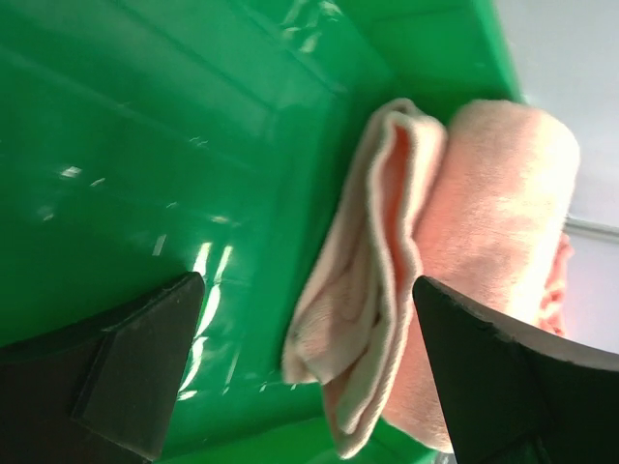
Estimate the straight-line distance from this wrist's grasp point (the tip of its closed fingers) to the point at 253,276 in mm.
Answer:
38

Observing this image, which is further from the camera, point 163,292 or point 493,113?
point 493,113

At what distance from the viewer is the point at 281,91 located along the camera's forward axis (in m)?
0.158

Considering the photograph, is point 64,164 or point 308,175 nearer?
point 64,164

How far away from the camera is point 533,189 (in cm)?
18.8

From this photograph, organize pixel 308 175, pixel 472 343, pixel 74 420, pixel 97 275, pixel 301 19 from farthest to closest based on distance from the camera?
pixel 308 175, pixel 301 19, pixel 97 275, pixel 472 343, pixel 74 420

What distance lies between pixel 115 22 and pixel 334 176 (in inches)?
4.68

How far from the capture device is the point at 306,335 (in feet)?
0.663

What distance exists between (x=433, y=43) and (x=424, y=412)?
0.587 feet

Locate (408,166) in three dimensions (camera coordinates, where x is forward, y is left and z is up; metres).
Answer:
(0.172, -0.045, 0.032)

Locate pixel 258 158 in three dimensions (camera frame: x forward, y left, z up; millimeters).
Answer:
(159, 22, 33)

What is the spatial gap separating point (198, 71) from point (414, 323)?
149 mm

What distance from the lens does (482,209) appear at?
18.8cm

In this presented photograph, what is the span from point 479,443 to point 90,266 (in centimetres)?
12.4

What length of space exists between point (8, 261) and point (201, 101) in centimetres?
7.7

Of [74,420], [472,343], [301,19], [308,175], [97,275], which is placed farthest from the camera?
[308,175]

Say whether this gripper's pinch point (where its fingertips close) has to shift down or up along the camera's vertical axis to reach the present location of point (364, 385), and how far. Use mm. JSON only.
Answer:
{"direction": "down", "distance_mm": 55}

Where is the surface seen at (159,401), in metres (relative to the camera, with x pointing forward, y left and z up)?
(0.110, 0.045, -0.049)

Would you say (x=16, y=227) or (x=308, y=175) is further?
(x=308, y=175)

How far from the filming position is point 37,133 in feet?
0.334

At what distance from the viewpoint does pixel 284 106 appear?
16.2cm

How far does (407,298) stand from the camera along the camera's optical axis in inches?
7.05

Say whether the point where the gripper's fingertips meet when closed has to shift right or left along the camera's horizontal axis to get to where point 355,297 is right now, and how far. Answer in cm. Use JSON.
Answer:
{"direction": "right", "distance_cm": 2.6}

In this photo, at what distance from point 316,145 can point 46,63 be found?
4.39 inches

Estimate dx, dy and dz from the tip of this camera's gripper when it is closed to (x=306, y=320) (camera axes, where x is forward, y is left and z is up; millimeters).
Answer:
(54, 1, -26)

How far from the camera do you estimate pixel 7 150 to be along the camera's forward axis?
0.322 ft

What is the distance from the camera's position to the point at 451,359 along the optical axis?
0.365ft
